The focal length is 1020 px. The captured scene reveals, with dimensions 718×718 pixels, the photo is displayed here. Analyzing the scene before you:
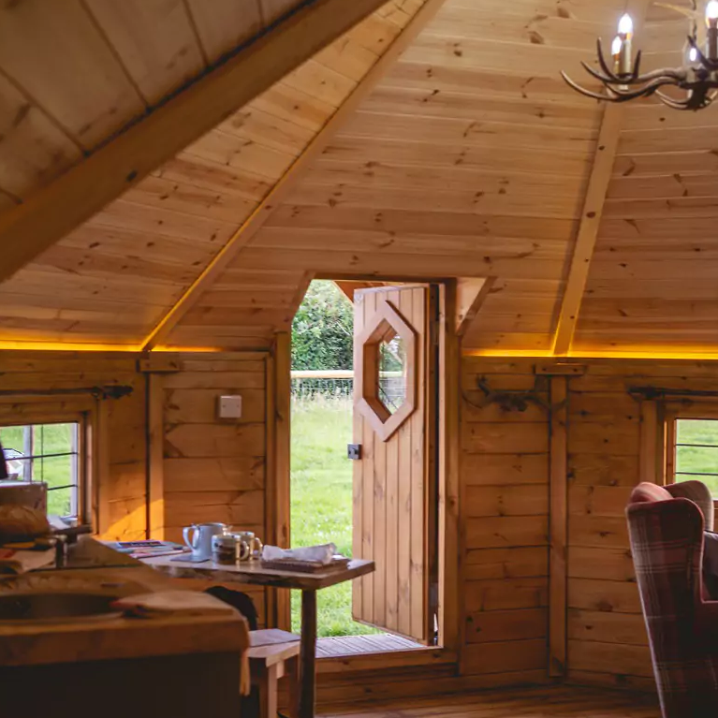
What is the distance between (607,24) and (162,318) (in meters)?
2.30

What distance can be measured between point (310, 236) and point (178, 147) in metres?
2.30

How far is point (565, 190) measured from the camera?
4688mm

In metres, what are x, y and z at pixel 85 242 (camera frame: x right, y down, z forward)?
(-1.01, -0.43, 3.76)

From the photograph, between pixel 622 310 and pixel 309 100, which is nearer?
pixel 309 100

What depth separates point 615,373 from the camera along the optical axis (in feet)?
17.6

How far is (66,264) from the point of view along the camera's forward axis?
3.80 m

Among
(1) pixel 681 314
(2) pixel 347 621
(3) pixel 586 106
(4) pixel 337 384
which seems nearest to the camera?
(3) pixel 586 106

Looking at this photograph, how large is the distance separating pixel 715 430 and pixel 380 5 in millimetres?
3602

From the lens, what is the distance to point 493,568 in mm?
5332

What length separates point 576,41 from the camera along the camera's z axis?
4.10m

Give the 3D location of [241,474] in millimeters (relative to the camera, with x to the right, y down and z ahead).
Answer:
(-572, 558, 4931)

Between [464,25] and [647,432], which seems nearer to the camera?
[464,25]

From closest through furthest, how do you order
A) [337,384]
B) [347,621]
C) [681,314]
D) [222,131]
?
1. [222,131]
2. [681,314]
3. [347,621]
4. [337,384]

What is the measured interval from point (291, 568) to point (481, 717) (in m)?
1.74

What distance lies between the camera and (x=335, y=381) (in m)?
8.41

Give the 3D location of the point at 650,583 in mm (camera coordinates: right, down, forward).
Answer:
(1134, 875, 3986)

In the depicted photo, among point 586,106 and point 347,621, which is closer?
point 586,106

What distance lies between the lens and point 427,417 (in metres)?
5.34

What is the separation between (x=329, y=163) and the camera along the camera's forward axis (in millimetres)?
4292

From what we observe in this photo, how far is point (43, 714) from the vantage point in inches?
80.9

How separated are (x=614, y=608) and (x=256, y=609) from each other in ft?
6.17

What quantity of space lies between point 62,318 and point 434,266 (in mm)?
1787
